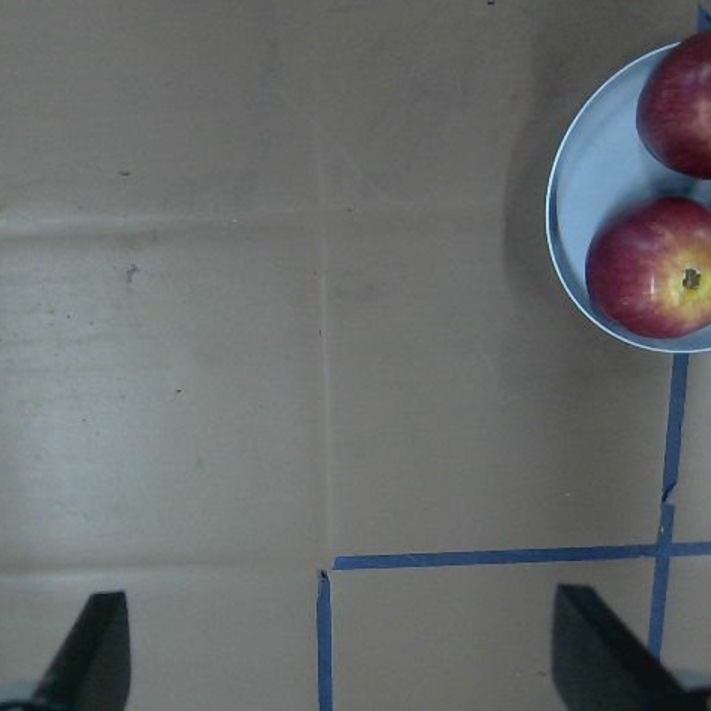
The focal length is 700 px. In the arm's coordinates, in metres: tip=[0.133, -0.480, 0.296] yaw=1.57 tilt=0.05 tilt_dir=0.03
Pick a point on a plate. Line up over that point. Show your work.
Plate: pixel (606, 173)
Spot straight below the gripper: (306, 375)
Error right in the image ≈ 0.183 m
Error up in the image ≈ 0.123 m
Image right, in the arm's axes = (cos(yaw), sin(yaw)) = (cos(1.57), sin(1.57)) = (0.001, 1.000)
Image up, in the arm's axes = (-sin(yaw), cos(yaw)) = (-1.000, 0.001)
Move = error right * image right + error up * image up = 0.183 * (0.001, 1.000) + 0.123 * (-1.000, 0.001) = (-0.123, 0.183) m
New position = tip + move = (0.133, -0.480) + (-0.123, 0.183) = (0.010, -0.297) m
Distance to move = sqrt((-0.123)^2 + 0.183^2) = 0.220 m
Lined up before moving (within 0.02 m)? 0.220 >= 0.02, so no
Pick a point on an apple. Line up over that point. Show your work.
Apple: pixel (666, 264)
Spot straight below the gripper: (306, 375)
Error right in the image ≈ 0.191 m
Error up in the image ≈ 0.069 m
Image right, in the arm's axes = (cos(yaw), sin(yaw)) = (cos(1.57), sin(1.57)) = (0.001, 1.000)
Image up, in the arm's axes = (-sin(yaw), cos(yaw)) = (-1.000, 0.001)
Move = error right * image right + error up * image up = 0.191 * (0.001, 1.000) + 0.069 * (-1.000, 0.001) = (-0.069, 0.191) m
New position = tip + move = (0.133, -0.480) + (-0.069, 0.191) = (0.064, -0.289) m
Distance to move = sqrt((-0.069)^2 + 0.191^2) = 0.203 m
Lined up before moving (within 0.02 m)? 0.203 >= 0.02, so no
